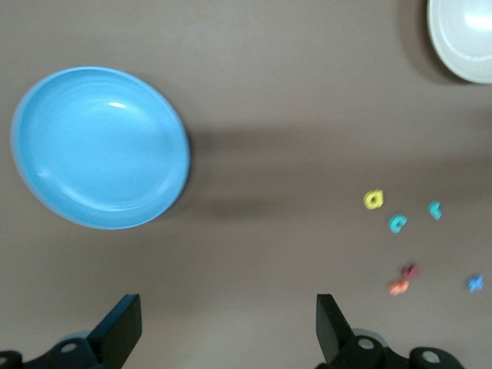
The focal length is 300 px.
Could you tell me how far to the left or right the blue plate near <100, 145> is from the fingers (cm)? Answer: Something like 17.5 cm left.
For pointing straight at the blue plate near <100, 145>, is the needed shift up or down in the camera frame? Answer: Shift up.
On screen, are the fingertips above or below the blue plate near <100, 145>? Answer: The fingertips appear below the blue plate near <100, 145> in the image.
